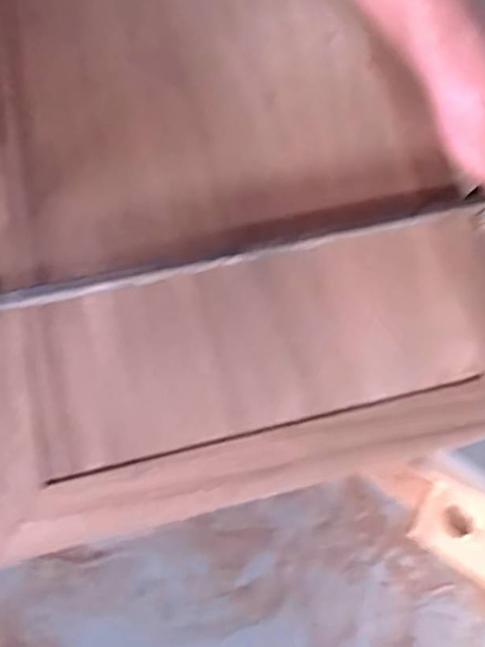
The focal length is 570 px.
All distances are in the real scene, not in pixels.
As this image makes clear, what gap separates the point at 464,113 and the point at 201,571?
92.6 centimetres

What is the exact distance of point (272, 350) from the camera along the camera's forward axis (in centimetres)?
37.8

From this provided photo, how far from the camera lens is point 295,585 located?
1.05 meters

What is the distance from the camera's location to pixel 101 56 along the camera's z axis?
0.40 metres

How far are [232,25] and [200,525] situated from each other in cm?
86.0

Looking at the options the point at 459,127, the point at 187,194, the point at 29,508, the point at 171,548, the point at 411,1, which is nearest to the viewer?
the point at 411,1

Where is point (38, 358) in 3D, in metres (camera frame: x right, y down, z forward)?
(-0.128, 0.018, 0.362)

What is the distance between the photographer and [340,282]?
0.39 metres

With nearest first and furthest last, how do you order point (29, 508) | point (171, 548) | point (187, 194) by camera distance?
1. point (29, 508)
2. point (187, 194)
3. point (171, 548)

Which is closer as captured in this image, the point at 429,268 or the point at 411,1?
the point at 411,1

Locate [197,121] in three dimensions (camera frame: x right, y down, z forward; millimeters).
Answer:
(-33, -152, 399)

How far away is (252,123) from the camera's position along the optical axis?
400 millimetres

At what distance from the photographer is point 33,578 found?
3.387 feet

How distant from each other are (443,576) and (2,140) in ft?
3.35

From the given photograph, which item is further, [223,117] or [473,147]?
[223,117]

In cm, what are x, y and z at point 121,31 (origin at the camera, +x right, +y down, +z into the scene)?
(-9.3, -22.6, 40.1)

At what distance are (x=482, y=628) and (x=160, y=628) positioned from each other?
527 millimetres

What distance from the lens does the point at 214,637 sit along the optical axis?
40.79 inches

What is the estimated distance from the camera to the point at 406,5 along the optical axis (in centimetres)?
25.9

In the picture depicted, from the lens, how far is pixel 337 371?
377 millimetres

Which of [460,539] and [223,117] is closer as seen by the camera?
[223,117]

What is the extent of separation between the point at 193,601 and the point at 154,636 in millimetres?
80

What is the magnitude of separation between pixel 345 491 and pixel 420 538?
0.19 metres
